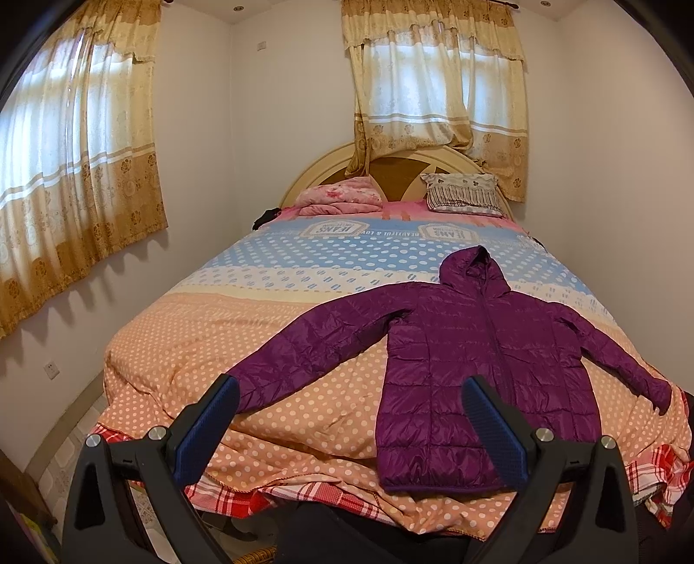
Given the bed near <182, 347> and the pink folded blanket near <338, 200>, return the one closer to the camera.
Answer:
The bed is closer to the camera.
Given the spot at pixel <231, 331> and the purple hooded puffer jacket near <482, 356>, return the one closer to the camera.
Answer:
The purple hooded puffer jacket near <482, 356> is closer to the camera.
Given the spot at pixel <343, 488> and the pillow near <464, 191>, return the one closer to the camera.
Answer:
The spot at pixel <343, 488> is closer to the camera.
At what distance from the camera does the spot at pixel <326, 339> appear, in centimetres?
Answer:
55.2 centimetres.
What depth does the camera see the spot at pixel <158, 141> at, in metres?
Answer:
1.251 metres, roughly.
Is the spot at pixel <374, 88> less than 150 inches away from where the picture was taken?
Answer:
Yep.
